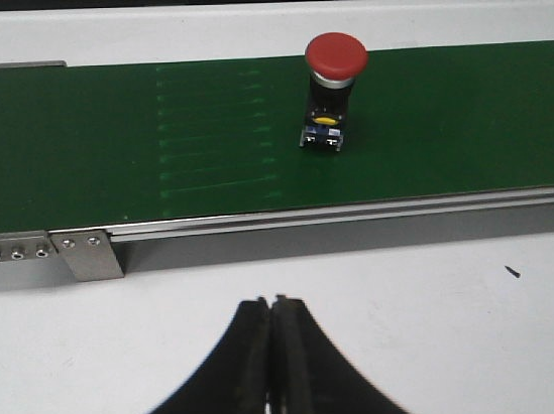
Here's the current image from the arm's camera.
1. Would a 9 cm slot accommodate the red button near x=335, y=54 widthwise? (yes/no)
yes
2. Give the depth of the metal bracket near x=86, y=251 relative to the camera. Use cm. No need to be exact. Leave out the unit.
33
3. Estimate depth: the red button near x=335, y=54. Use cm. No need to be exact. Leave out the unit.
30
